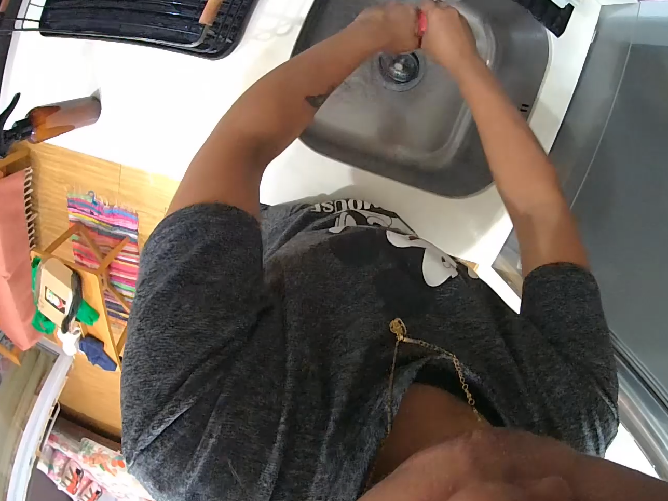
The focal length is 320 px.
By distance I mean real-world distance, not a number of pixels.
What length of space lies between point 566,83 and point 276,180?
0.513 meters

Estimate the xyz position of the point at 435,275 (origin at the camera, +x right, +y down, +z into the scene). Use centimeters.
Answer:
(8.1, 2.1, 24.7)

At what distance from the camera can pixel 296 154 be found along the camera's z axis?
0.433 meters

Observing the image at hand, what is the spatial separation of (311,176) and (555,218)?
32.4cm

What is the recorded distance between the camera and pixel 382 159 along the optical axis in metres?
0.605

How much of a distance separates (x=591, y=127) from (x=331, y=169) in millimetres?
481

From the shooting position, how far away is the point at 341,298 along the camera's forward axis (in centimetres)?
21.2

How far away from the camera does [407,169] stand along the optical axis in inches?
23.21

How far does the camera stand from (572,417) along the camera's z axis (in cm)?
15.9

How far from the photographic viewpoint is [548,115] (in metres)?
0.414

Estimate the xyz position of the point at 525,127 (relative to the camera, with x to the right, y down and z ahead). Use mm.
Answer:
(219, -143, 303)

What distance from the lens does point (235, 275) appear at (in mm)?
190

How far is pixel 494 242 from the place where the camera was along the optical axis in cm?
52.3

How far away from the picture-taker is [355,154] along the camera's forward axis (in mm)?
596

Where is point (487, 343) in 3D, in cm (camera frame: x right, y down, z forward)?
(11.0, 7.0, 20.7)
